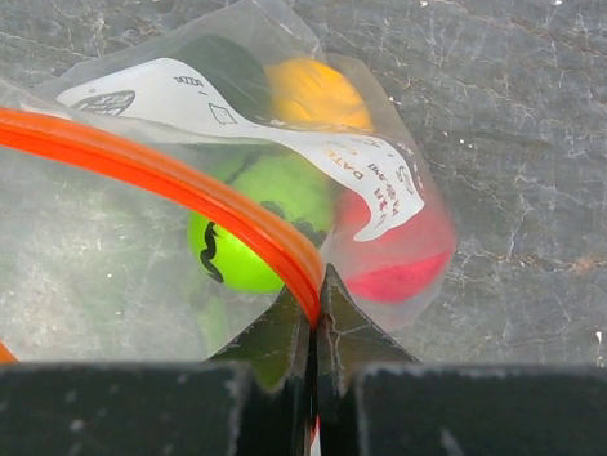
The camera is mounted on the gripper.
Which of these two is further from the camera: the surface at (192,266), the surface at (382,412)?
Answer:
surface at (192,266)
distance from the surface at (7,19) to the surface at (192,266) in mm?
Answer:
202
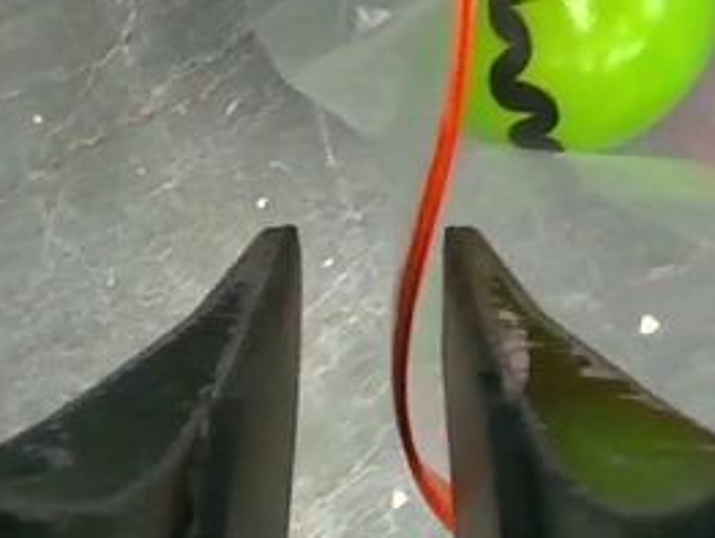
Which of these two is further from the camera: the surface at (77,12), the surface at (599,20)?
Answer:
surface at (77,12)
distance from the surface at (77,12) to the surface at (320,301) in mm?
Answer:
102
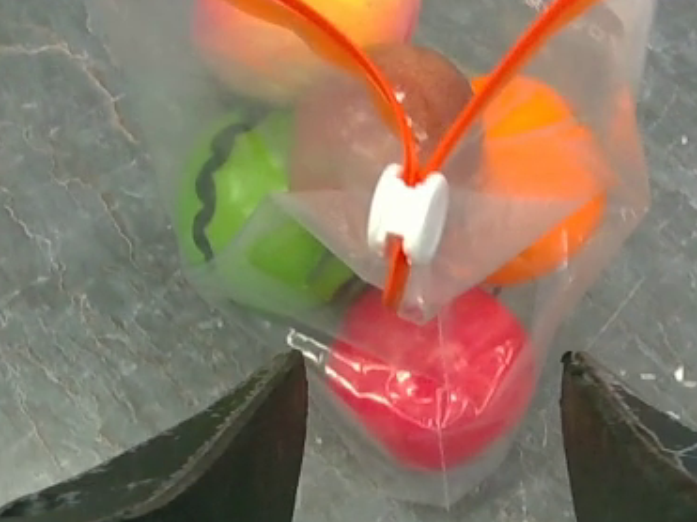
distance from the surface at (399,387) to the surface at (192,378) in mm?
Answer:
111
